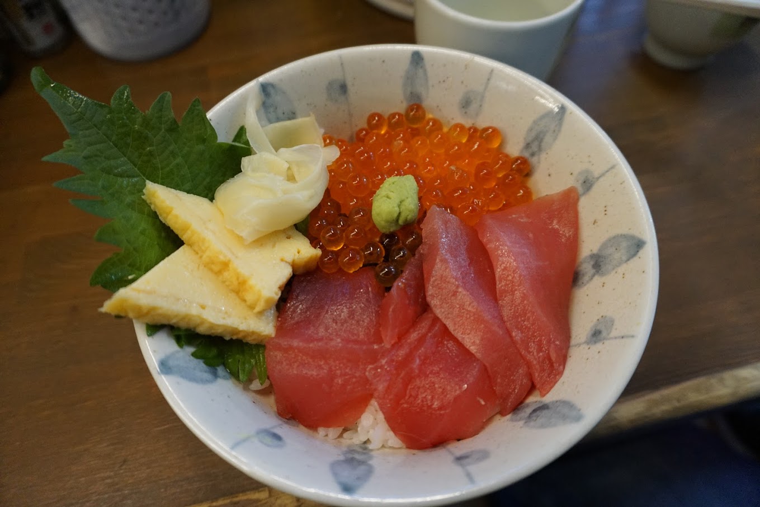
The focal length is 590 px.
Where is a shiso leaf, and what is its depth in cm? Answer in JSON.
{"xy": [122, 178], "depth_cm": 19.5}
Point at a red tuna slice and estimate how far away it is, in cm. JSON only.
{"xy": [470, 303], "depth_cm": 18.5}
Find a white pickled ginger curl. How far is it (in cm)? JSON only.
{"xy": [277, 175], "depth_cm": 20.2}
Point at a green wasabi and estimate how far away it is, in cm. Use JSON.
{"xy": [395, 203], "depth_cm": 19.7}
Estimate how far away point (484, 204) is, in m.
0.21
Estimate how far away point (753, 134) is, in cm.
28.5
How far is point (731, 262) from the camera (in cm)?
24.7
